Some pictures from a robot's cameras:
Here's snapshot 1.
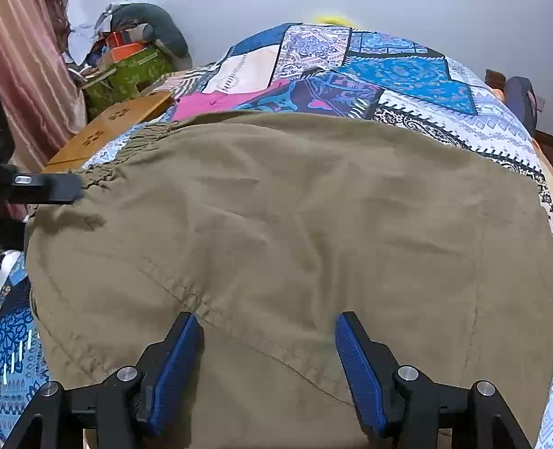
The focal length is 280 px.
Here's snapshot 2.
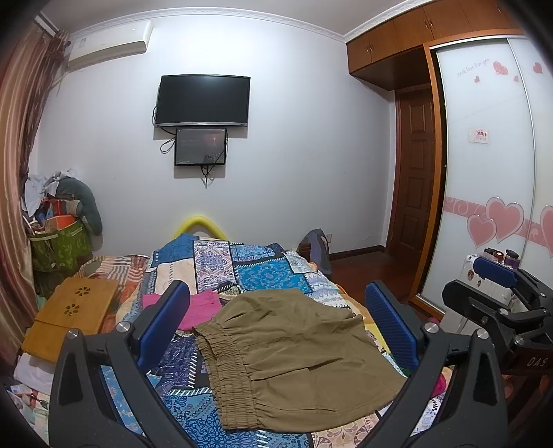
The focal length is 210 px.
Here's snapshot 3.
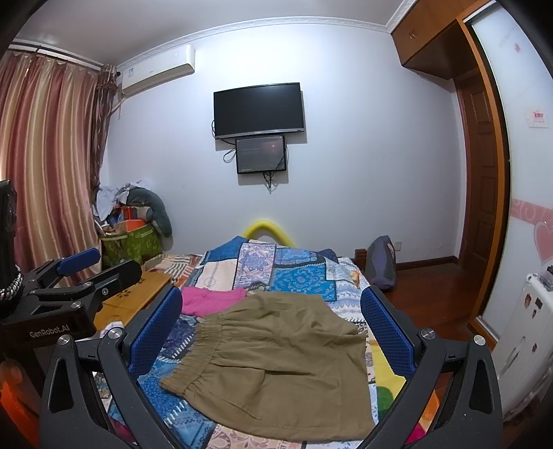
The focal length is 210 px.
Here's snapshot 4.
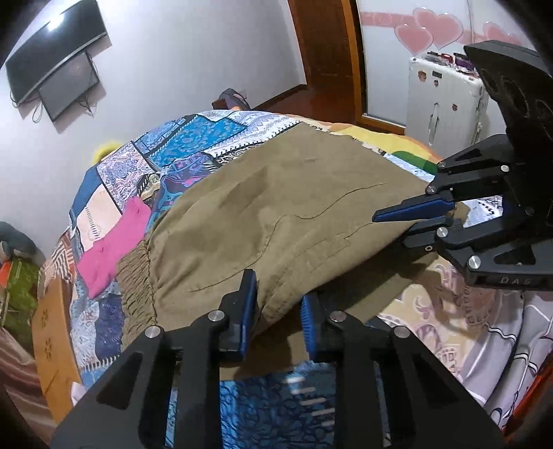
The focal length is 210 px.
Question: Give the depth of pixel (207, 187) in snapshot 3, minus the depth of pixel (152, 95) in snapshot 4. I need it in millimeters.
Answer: 675

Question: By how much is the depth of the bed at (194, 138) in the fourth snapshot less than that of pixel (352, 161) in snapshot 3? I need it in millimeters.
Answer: 1093

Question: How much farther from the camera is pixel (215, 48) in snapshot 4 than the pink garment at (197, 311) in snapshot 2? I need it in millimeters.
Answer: 634

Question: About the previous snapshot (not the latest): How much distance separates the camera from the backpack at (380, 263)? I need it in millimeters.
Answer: 1551

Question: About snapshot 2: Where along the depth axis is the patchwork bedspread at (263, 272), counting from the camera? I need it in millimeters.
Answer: 820

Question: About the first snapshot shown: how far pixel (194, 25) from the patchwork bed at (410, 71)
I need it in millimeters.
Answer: 1483

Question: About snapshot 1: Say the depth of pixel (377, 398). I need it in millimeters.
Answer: 66

